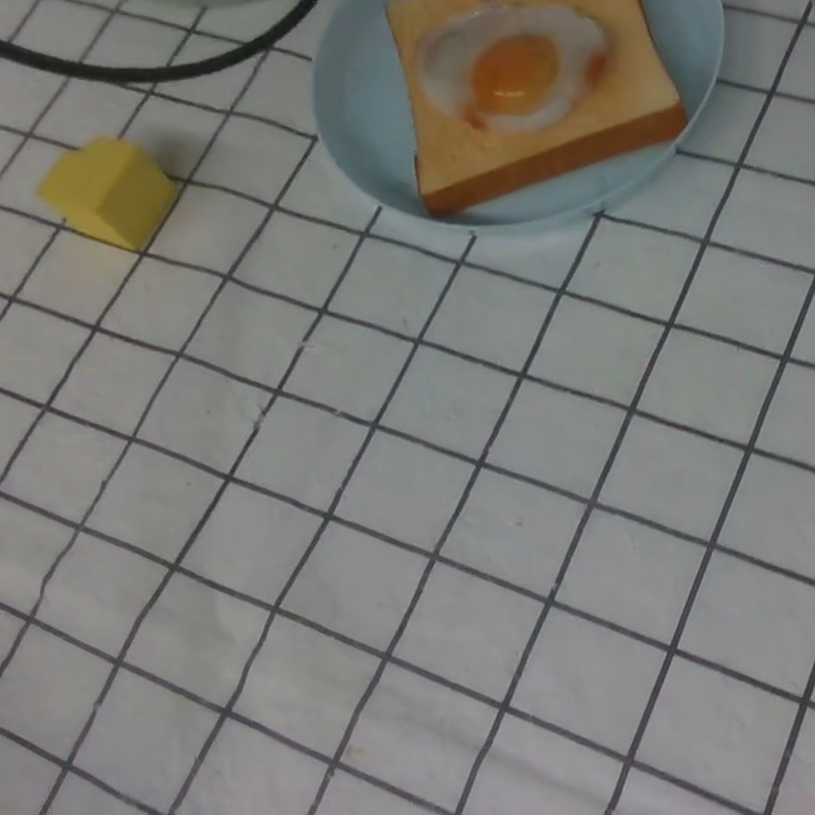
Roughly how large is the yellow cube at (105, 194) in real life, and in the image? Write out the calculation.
Physical size ≈ 4.8 cm
Opposite edges: (81, 231), (137, 147)
Size in the image = √((137 − 81)² + (231 − 147)²) = 101 px
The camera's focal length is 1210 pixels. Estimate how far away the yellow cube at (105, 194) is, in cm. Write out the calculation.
Depth = focal length × physical size / size in the image = 1210 × 4.8 / 101 = 57.5 cm
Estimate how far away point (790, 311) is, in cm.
48.5
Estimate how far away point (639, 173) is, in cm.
51.0
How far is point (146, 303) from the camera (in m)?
0.557
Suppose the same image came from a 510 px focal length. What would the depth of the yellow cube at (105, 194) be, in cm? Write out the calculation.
Depth = focal length × physical size / size in the image = 510 × 4.8 / 101 = 24.2 cm
